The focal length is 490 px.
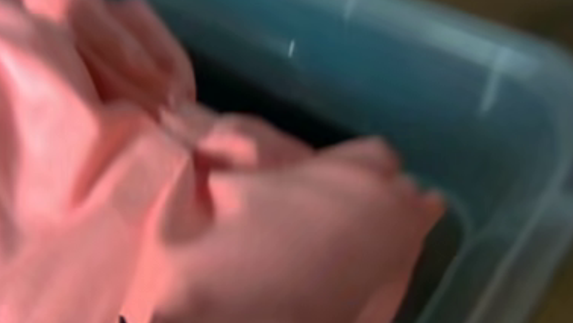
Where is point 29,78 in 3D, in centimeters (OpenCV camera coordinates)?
(-7.1, -2.3, 13.2)

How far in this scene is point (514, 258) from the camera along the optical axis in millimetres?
228

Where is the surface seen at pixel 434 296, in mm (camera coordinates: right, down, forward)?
(68, 63, 230)

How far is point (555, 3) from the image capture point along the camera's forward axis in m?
0.256

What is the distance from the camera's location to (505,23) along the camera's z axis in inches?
10.25

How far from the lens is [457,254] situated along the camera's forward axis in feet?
0.761

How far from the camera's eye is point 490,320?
0.224m

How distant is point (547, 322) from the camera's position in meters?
0.219

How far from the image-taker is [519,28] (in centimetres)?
25.8

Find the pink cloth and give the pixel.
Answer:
[82, 175]

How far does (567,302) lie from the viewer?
21.9 centimetres
